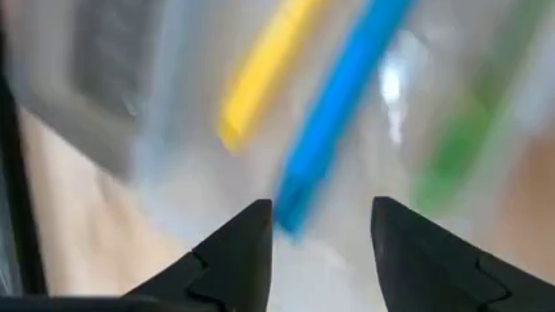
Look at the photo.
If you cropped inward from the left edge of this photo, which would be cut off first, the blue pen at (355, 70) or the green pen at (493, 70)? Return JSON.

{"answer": "the blue pen"}

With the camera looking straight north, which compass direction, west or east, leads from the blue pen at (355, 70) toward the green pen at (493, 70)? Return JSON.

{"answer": "east"}

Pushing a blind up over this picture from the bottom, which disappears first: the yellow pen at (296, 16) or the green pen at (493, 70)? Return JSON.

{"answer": "the green pen"}

